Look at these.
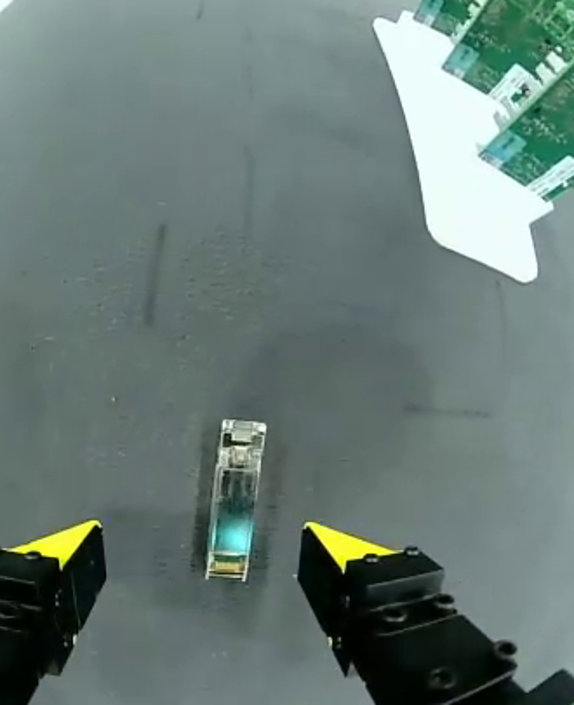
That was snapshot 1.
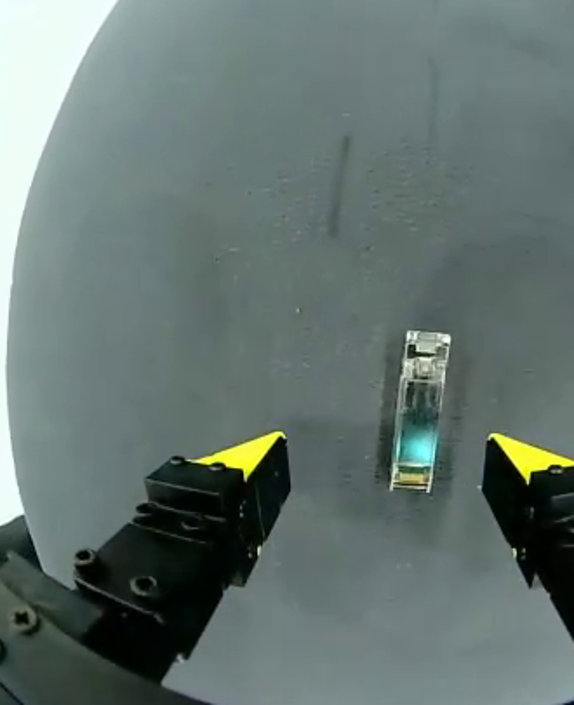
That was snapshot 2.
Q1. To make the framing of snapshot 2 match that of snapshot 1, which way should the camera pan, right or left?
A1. right

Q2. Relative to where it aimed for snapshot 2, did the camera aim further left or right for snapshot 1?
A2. right

